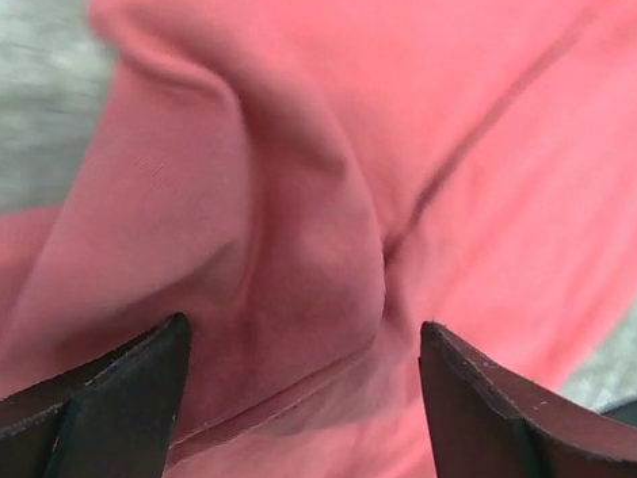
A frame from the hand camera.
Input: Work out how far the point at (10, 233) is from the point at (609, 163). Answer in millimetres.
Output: 225 mm
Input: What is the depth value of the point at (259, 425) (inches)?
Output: 6.5 in
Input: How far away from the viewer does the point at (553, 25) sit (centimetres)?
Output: 19.6 cm
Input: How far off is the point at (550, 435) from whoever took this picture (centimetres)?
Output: 7.0 cm
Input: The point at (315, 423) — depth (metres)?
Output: 0.178 m
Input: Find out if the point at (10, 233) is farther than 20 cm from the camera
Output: no
